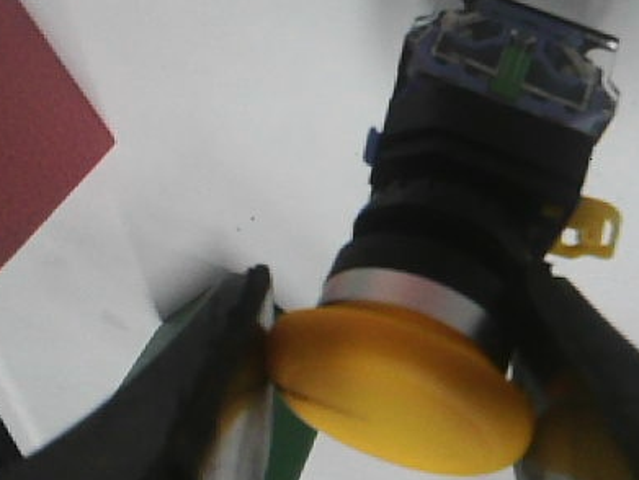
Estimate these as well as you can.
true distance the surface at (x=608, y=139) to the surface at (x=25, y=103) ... 5.6 inches.
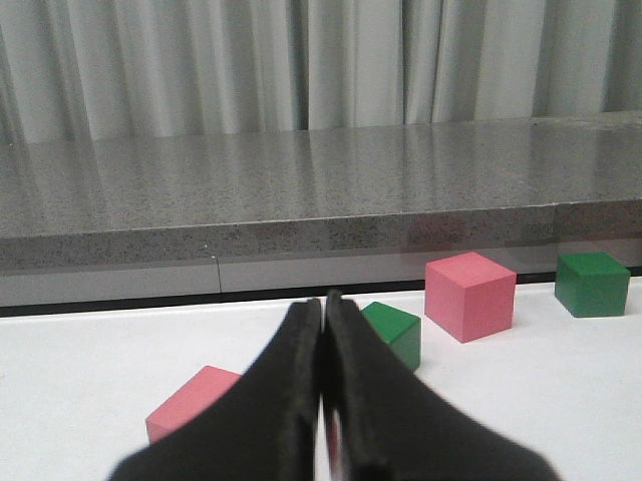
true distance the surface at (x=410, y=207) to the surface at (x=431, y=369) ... 7.3 inches.
